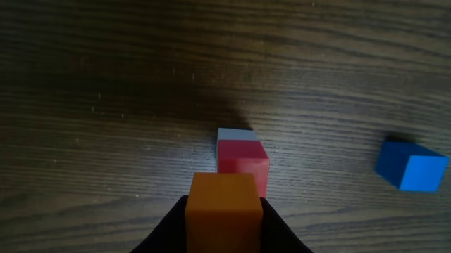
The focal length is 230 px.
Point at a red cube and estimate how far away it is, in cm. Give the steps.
Pixel: (242, 164)
Endpoints: (218, 167), (269, 169)
Apparent size = sqrt((269 - 218)^2 + (169 - 167)^2) = 51 px
True size: about 2.6 cm
Distance from the camera = focal length * true size / apparent size = 230 * 2.6 / 51 = 11.7 cm
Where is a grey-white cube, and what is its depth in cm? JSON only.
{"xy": [236, 133], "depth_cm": 15.4}
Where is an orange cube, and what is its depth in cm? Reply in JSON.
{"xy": [223, 209], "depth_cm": 7.9}
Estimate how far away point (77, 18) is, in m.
0.141
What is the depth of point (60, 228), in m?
0.183
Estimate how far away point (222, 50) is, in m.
0.148
